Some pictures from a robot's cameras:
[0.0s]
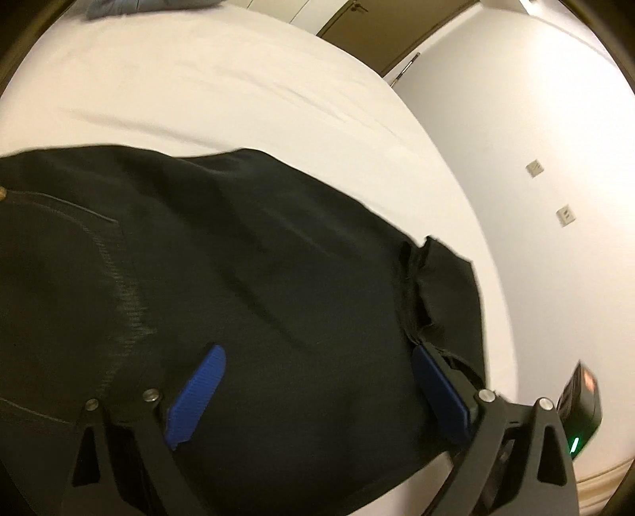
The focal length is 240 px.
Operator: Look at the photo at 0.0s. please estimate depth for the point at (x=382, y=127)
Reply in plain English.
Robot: The depth is 0.443 m.
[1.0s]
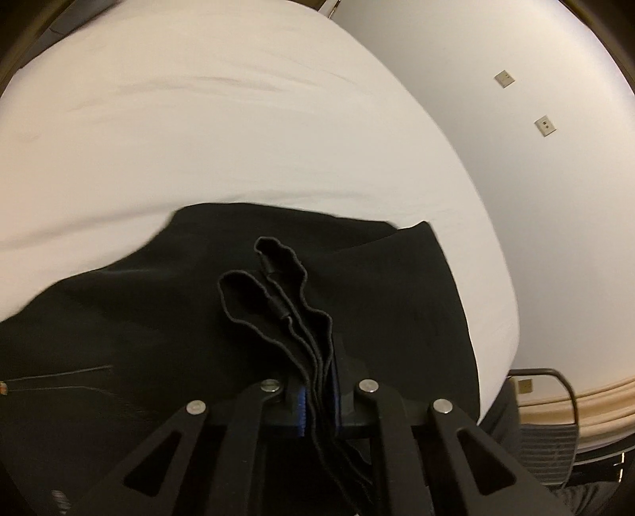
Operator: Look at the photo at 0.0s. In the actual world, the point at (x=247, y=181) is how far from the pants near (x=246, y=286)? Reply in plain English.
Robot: 0.083 m
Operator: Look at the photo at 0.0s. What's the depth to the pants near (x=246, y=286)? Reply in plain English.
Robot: It's 0.144 m away.
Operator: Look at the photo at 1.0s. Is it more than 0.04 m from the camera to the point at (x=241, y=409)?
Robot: Yes
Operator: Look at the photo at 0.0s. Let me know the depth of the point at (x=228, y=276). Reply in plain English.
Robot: Approximately 0.140 m.
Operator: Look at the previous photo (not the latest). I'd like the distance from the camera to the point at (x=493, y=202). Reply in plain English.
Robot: I'd say 1.216 m.
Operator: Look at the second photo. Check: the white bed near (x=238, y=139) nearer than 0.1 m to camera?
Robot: No
